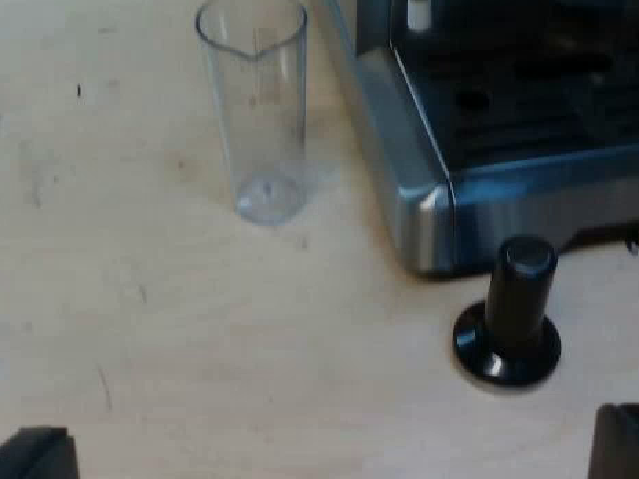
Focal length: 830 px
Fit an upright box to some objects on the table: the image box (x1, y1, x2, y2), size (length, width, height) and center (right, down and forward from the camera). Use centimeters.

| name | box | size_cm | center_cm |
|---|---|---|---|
| black coffee tamper | [453, 237, 561, 391] | [4.7, 3.5, 6.7] | [8.5, 3.5, 36.6] |

